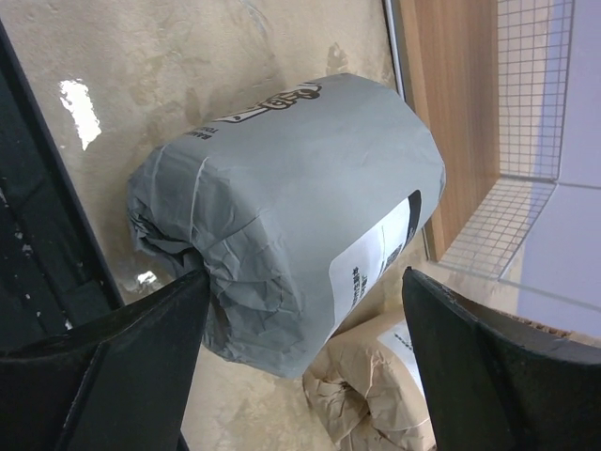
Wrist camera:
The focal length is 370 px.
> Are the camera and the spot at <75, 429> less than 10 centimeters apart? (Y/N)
Y
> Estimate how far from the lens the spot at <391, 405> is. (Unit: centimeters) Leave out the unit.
24.8
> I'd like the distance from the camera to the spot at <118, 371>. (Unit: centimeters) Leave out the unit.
7.8
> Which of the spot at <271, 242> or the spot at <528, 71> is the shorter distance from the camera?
spot at <271, 242>
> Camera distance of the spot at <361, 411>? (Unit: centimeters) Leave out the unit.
28.2
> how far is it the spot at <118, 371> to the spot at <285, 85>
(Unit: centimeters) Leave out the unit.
19.9
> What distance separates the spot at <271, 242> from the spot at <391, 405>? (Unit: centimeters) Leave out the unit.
18.1
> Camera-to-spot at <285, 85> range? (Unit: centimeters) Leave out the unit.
23.3
